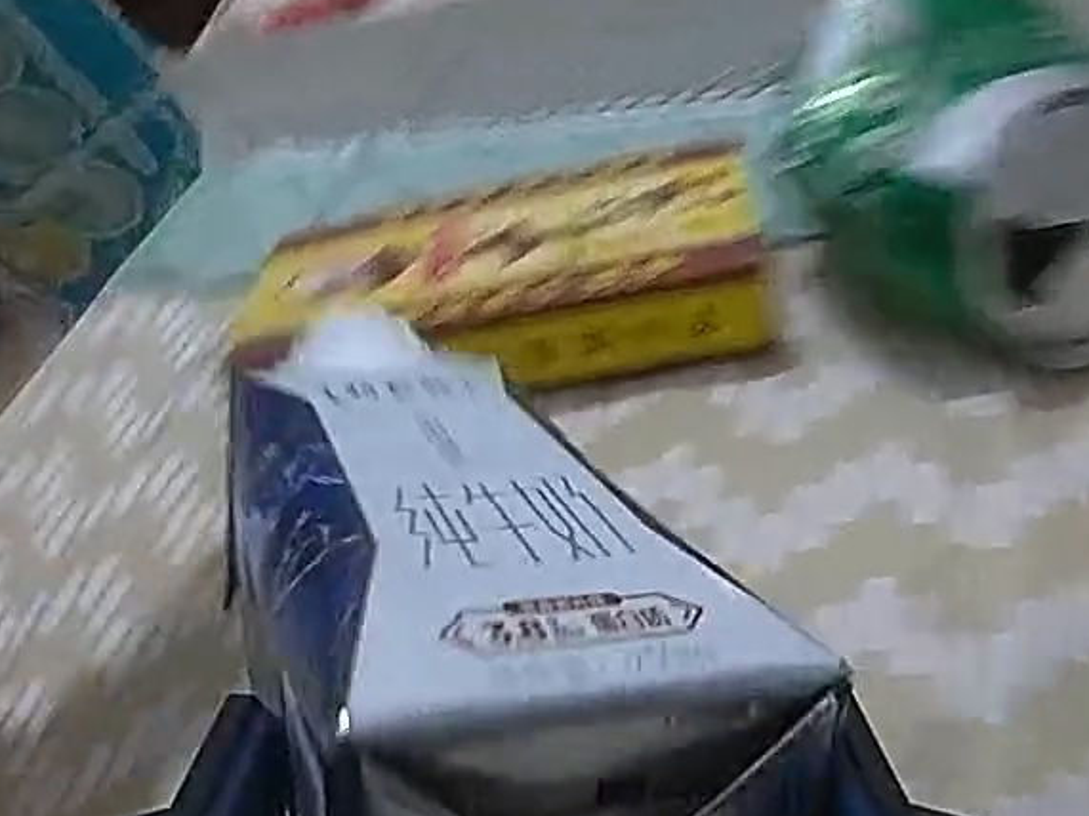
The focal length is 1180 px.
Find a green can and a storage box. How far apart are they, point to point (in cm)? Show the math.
Green can: at (994, 182), depth ≈ 19.1 cm
Storage box: at (613, 267), depth ≈ 24.2 cm
Difference across the image ≈ 6.5 cm
Depth difference = 24.2 - 19.1 = 5.1 cm
Total distance = sqrt(difference across the image^2 + depth difference^2) = sqrt(6.5^2 + 5.1^2) = 8.3 cm
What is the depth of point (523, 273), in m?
0.248
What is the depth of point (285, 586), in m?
0.113
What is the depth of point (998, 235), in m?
0.196
